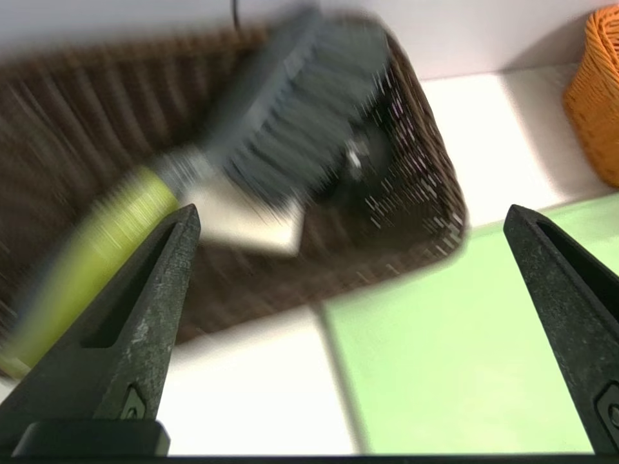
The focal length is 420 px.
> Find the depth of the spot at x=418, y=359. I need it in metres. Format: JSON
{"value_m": 0.341}
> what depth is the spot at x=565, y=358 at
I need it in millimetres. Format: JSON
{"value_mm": 92}
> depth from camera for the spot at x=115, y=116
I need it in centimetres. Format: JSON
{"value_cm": 30.8}
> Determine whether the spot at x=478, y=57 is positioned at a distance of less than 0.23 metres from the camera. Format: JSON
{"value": false}
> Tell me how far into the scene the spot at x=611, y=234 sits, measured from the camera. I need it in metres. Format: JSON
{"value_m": 0.411}
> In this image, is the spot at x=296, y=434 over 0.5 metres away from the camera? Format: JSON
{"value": false}
